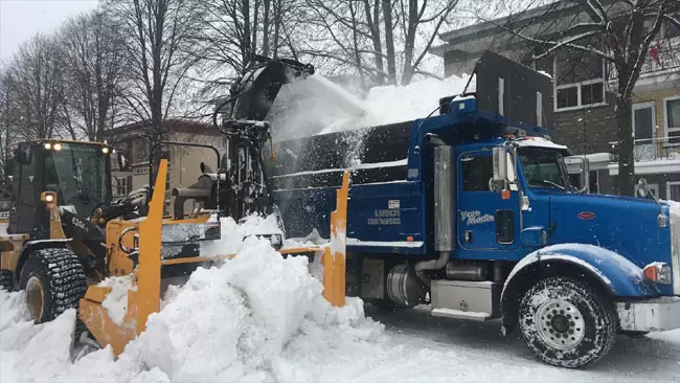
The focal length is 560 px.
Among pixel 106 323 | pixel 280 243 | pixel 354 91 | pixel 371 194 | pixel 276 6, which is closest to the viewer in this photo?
pixel 106 323

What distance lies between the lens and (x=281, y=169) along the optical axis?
9.39 meters

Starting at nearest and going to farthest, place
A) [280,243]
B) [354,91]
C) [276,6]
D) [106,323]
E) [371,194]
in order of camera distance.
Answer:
[106,323] < [280,243] < [371,194] < [354,91] < [276,6]

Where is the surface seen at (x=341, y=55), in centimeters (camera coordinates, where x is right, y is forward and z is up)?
(6, 1975, 481)

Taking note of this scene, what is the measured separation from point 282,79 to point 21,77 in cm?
2809

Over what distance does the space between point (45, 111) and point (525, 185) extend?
27.8m

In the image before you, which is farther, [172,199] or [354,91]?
[354,91]

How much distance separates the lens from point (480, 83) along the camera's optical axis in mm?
7109

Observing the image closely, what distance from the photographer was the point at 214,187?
7379 mm

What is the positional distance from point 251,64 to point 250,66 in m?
0.04

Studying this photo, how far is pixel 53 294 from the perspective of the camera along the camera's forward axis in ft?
21.1

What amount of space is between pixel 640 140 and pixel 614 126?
126 centimetres

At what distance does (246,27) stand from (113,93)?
6.98 m

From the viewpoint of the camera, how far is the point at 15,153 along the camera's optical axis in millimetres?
7828

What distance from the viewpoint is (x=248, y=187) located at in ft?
22.9

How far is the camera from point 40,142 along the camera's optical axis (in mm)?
8062

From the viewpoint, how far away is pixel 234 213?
698cm

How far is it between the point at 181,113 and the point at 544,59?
519 inches

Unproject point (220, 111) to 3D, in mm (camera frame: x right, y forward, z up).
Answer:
(-1575, 7305, 1052)

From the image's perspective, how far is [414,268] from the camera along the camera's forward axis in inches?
307

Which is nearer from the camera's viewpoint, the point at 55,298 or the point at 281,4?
the point at 55,298

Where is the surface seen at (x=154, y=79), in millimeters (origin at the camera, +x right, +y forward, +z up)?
(-6939, 20766, 4203)

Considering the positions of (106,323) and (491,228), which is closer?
(106,323)
